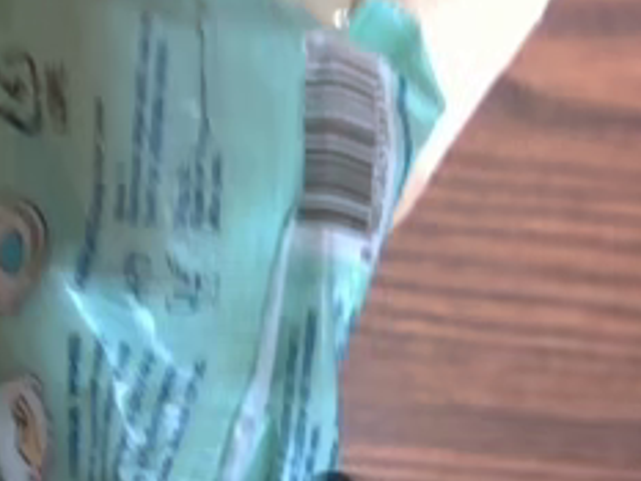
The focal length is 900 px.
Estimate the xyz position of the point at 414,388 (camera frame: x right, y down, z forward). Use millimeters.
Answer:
(17, 28, 179)

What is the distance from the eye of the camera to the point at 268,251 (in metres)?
0.09

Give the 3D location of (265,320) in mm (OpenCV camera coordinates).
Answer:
(-6, 8, 93)

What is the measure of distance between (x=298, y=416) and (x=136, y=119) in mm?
35

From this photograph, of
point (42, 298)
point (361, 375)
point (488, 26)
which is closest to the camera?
point (42, 298)

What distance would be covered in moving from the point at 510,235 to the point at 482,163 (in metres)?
0.01

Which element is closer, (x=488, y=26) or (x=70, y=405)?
(x=70, y=405)

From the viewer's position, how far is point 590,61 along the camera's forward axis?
160mm

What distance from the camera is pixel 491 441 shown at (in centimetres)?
18.7

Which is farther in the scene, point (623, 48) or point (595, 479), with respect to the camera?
point (595, 479)

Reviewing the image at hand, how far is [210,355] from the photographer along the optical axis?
90 millimetres

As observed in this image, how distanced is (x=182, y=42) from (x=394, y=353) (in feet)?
0.33

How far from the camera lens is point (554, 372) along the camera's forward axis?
0.18 metres

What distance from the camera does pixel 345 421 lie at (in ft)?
0.59

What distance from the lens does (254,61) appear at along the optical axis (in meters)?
0.09

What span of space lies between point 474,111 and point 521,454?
72 mm

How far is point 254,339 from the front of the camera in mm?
92

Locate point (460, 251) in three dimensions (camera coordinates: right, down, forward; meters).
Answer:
(0.024, 0.002, 0.170)

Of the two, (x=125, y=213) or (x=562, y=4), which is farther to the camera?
(x=562, y=4)

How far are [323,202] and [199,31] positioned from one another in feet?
0.07

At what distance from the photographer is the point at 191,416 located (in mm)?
89

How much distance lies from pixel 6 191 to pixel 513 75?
99 millimetres

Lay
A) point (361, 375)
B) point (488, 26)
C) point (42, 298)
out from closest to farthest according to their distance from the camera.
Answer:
point (42, 298) < point (488, 26) < point (361, 375)
